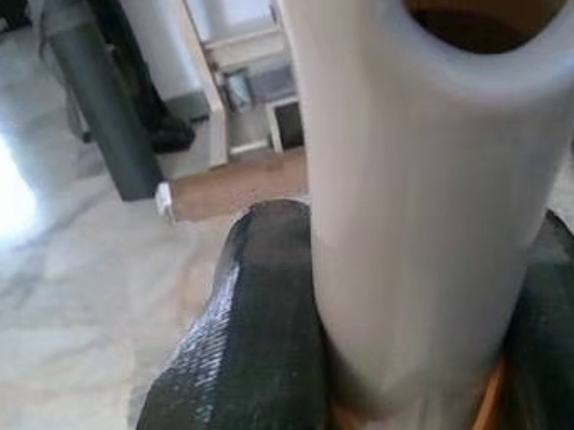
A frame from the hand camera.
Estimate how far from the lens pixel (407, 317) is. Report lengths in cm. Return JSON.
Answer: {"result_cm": 6.1}
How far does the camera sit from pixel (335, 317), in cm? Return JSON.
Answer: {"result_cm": 6.6}
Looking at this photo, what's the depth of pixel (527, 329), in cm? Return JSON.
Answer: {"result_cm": 6.9}
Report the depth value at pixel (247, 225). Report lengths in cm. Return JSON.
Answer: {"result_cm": 8.7}
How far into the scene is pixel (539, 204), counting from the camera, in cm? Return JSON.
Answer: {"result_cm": 5.8}
